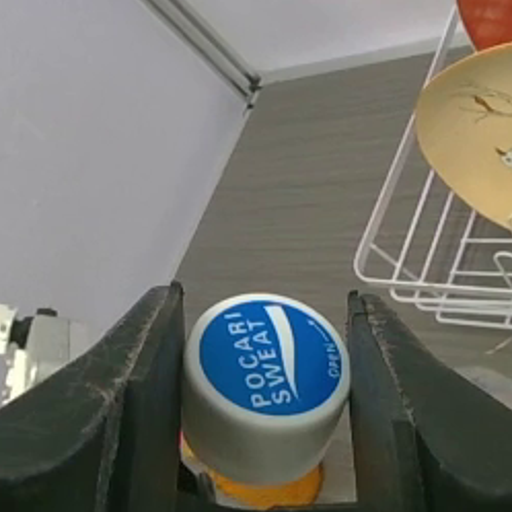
Operator: How much jaw opening does the white cap at pixel (x=266, y=379) require, in millimetres?
Robot: approximately 27 millimeters
Operator: What's the camera's distance to the white cap at pixel (x=266, y=379), in millimetres?
Robot: approximately 130 millimeters
